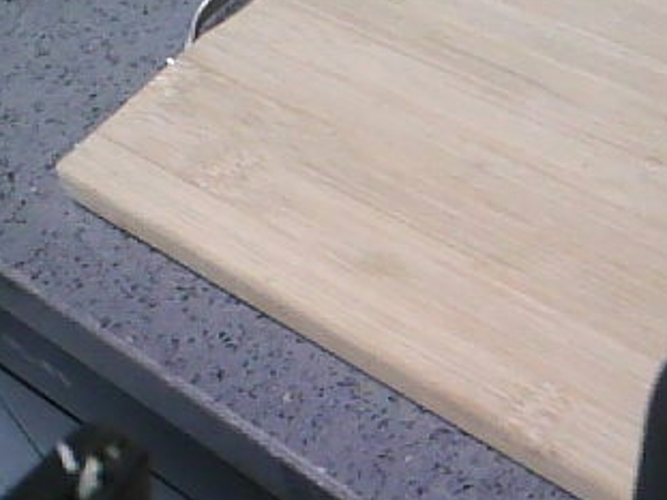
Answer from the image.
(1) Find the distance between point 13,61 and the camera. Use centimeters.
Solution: 42.6
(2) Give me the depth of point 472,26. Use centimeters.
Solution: 38.9
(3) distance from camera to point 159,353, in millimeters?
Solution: 336
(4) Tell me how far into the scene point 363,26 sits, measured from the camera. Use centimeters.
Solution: 39.5
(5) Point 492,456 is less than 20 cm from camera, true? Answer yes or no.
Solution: no
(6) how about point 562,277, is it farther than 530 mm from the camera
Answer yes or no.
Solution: no
